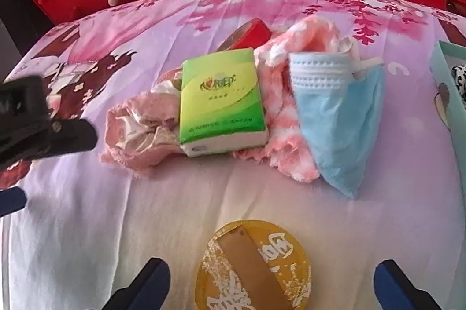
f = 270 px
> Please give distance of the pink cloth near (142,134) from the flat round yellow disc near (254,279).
It's about 11.3 cm.
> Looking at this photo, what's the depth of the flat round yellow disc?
Approximately 10.5 cm.
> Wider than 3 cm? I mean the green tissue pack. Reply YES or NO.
YES
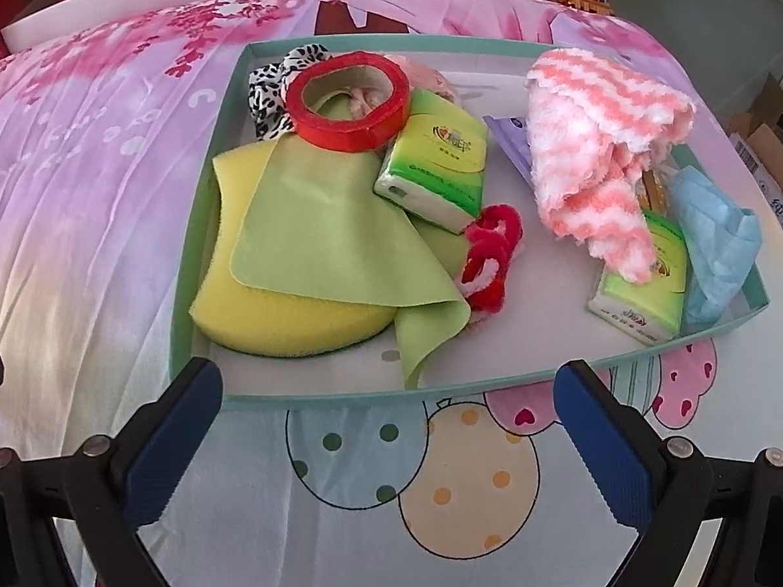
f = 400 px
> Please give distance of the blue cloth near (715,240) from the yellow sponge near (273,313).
It's about 18.8 cm.
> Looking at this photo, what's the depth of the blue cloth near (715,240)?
Approximately 13.3 cm.
